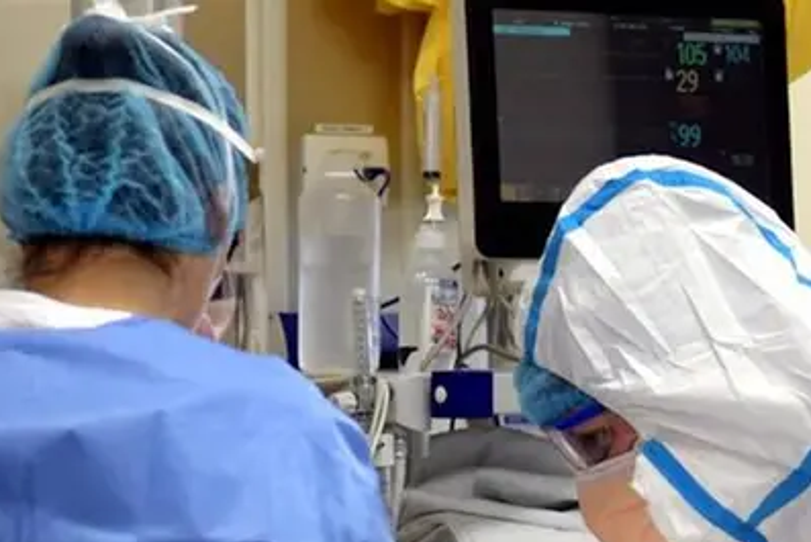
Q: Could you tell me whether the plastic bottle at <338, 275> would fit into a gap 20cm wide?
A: Yes
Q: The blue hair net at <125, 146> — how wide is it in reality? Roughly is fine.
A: 20cm
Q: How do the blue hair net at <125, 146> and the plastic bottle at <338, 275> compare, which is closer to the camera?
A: The blue hair net
